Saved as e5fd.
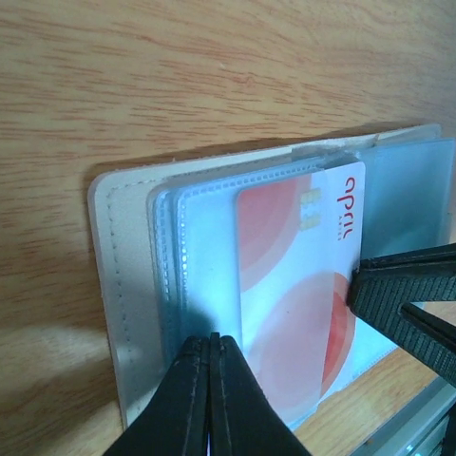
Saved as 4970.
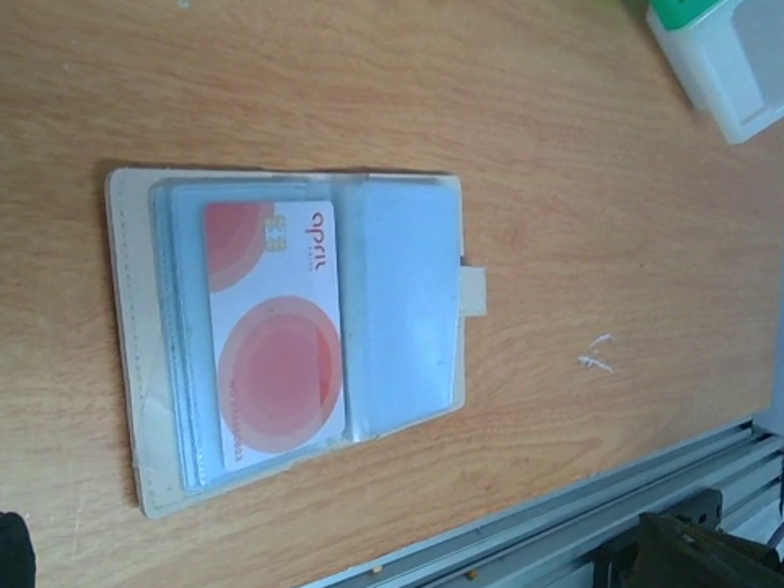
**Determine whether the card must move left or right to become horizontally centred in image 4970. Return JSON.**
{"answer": "right"}

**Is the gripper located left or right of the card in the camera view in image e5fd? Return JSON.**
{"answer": "left"}

